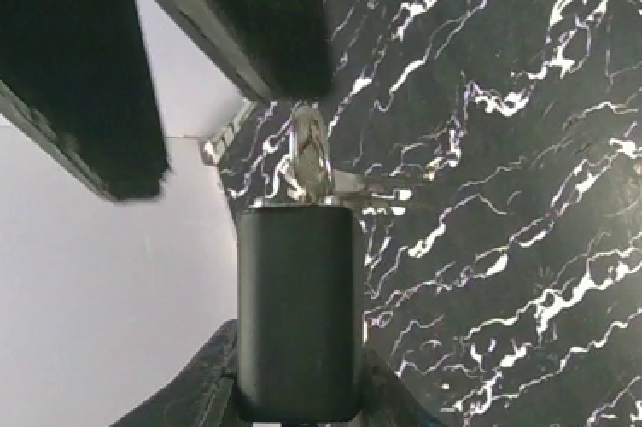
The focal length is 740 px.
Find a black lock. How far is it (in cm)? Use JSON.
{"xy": [301, 243], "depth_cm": 10.3}
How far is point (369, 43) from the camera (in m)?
0.703
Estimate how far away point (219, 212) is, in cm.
98.3
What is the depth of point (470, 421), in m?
0.618
